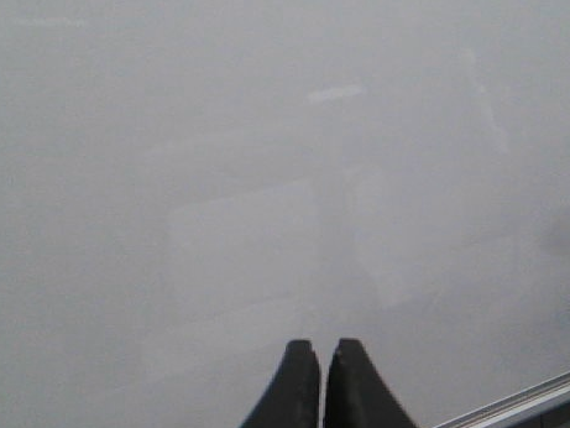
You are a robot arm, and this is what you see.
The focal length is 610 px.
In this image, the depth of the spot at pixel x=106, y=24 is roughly 25 cm.
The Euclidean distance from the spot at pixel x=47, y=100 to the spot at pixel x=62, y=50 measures 2 cm.
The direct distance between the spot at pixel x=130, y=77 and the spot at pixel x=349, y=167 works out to 11 cm.
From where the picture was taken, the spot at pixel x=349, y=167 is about 30 cm away.
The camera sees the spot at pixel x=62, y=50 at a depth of 25 cm.
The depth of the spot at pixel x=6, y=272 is 26 cm.
